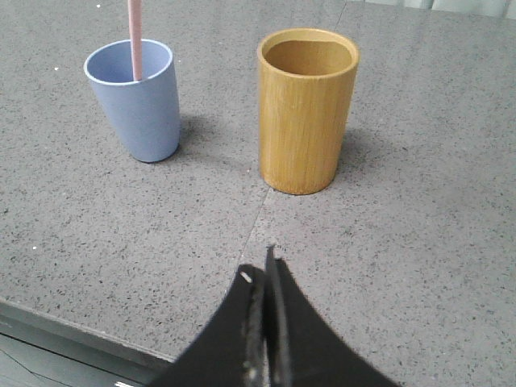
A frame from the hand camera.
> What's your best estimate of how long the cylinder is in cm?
about 15.0 centimeters
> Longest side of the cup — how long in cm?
about 11.9 centimeters
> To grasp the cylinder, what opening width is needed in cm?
about 7.6 centimeters
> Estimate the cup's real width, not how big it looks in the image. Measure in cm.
about 7.3 centimeters
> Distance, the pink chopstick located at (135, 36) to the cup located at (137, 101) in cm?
about 6.9 centimeters
